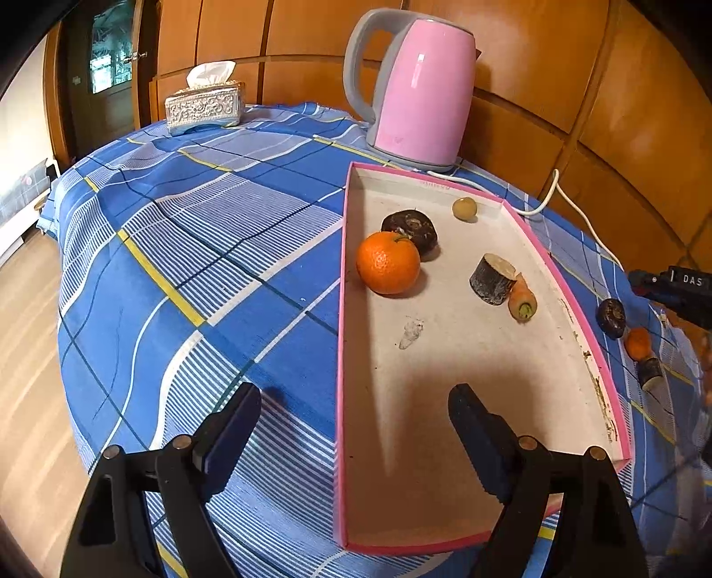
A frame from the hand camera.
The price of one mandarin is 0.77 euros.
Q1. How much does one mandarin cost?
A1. 0.77 euros

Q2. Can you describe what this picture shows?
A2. Black gripper fingers reach over a table with a blue patterned cloth, where a pink-rimmed tray holds an orange fruit and several small items, with a kettle and a tissue box behind it.

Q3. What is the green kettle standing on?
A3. The kettle is pink; it's on the table.

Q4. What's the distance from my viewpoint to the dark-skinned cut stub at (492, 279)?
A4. approx. 17.8 centimetres

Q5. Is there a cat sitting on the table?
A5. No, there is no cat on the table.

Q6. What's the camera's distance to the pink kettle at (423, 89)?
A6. approx. 26.1 centimetres

